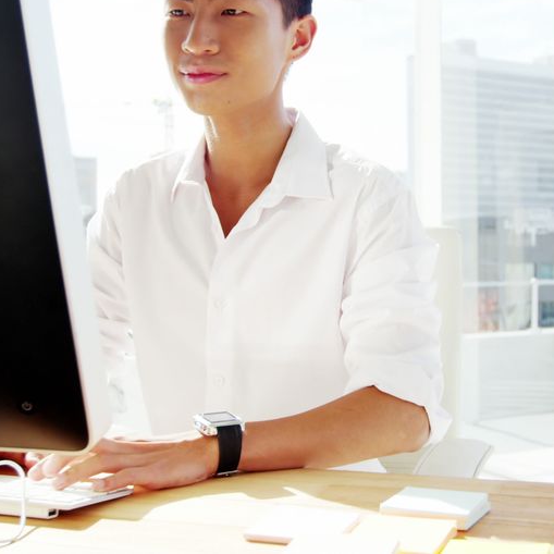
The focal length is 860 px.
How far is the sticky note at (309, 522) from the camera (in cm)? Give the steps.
Edge pixels: (251, 525), (357, 525)
Real size ≈ 8.8 cm
Size in the image = 357 - 251 = 106 px
Distance = focal length · real size / size in the image = 860 · 8.8 / 106 = 71.4 cm
